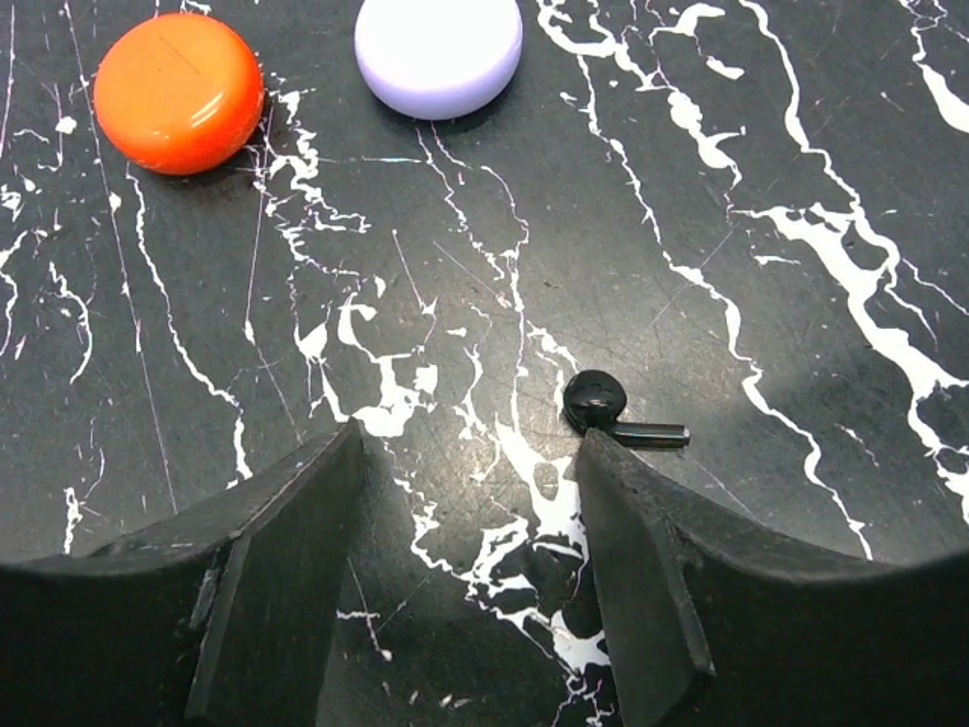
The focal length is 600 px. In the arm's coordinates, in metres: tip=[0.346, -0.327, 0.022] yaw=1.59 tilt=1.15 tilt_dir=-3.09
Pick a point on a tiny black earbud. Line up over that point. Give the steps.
Tiny black earbud: pixel (594, 397)
Where the gripper would land: (468, 446)
Error right in the picture ≈ 0.032 m
Error up in the picture ≈ 0.010 m
Picture right, in the arm's axes = (cos(yaw), sin(yaw)) = (cos(1.59), sin(1.59)) = (-0.019, 1.000)
Picture up, in the arm's axes = (-sin(yaw), cos(yaw)) = (-1.000, -0.019)
Move = error right × picture right + error up × picture up = 0.032 × (-0.019, 1.000) + 0.010 × (-1.000, -0.019) = (-0.011, 0.032) m
Target = tip + move = (0.346, -0.327) + (-0.011, 0.032) = (0.335, -0.295) m
Length of the move = √((-0.011)² + 0.032²) = 0.034 m
Already lined up (within 0.02 m)? 0.034 ≥ 0.02, so no
